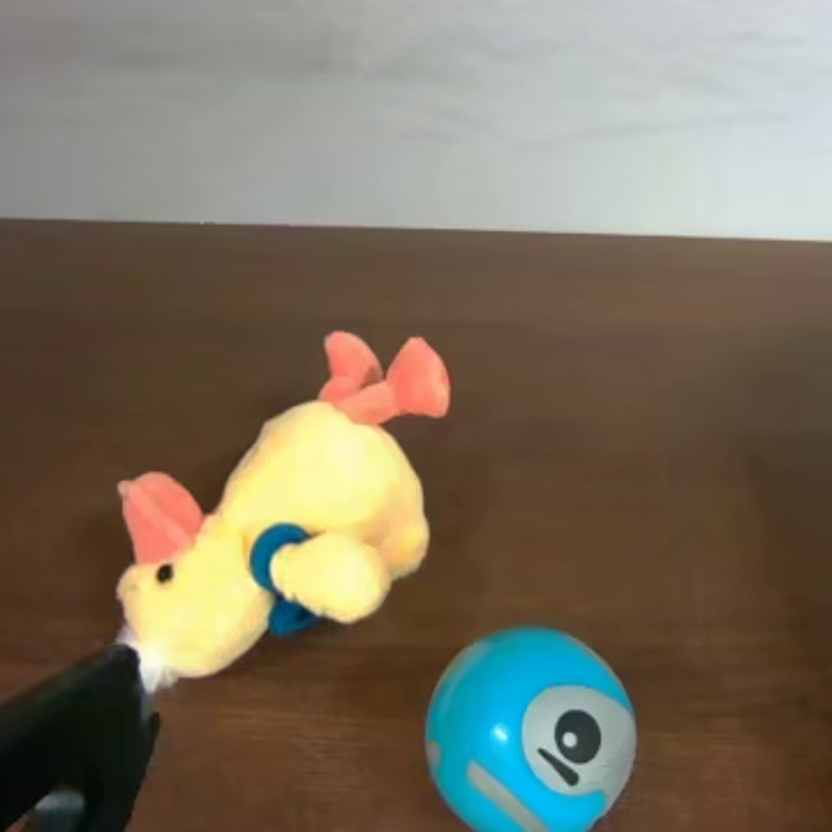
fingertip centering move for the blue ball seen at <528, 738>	0.004 metres right and 0.081 metres down
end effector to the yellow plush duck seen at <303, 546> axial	0.129 metres
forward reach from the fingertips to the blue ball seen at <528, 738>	0.061 metres
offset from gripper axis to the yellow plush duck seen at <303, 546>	0.068 metres left and 0.073 metres down
